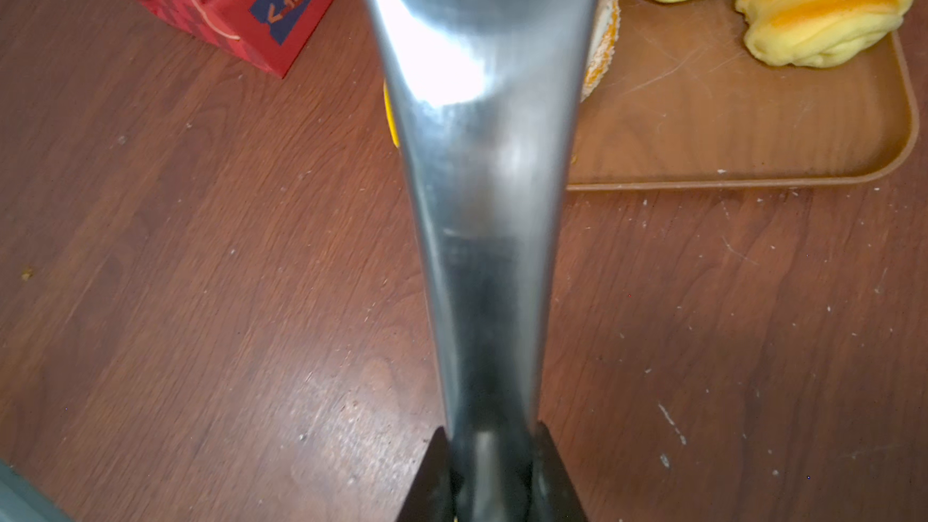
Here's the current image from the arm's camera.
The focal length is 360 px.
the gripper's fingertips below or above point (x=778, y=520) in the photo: above
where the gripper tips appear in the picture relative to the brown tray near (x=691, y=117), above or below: below
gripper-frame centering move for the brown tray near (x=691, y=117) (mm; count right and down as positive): (104, -58)
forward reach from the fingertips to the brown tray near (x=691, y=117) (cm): 14.1
